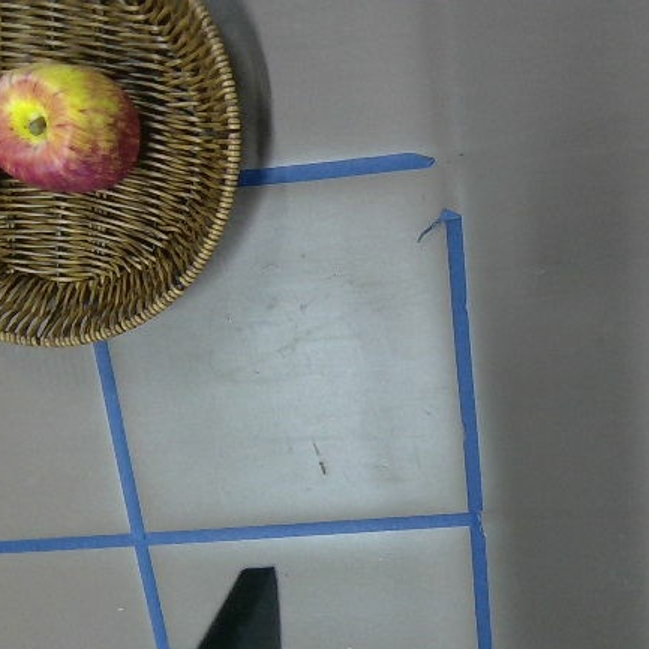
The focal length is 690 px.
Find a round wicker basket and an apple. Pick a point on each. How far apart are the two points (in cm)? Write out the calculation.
Round wicker basket: pixel (36, 266), depth ≈ 43.6 cm
Apple: pixel (60, 120), depth ≈ 35.9 cm
Difference in the image plane ≈ 8.5 cm
Depth difference = 43.6 - 35.9 = 7.7 cm
Straight-line distance = sqrt(difference in the image plane^2 + depth difference^2) = sqrt(8.5^2 + 7.7^2) = 11.5 cm
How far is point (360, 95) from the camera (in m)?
0.407
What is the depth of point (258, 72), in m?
0.407
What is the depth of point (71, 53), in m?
0.404
